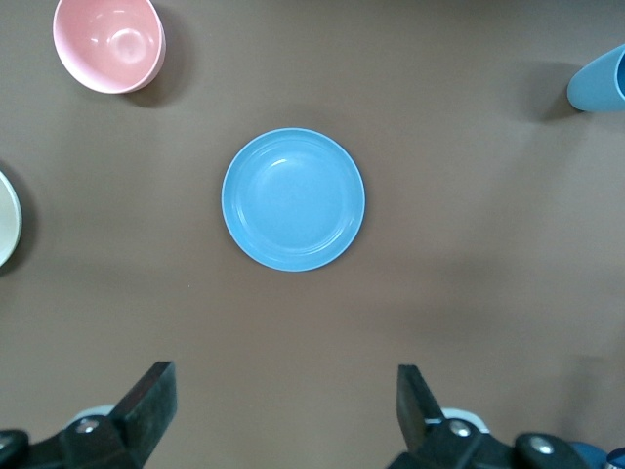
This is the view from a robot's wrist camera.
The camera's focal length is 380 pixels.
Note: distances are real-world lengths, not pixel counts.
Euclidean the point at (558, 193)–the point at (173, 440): 71.7 centimetres
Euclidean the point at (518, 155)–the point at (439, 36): 19.7 centimetres
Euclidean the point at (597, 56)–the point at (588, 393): 50.2 centimetres
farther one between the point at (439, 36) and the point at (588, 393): the point at (588, 393)
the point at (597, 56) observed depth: 50.5 centimetres
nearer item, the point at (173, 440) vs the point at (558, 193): the point at (558, 193)
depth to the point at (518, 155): 53.0 centimetres
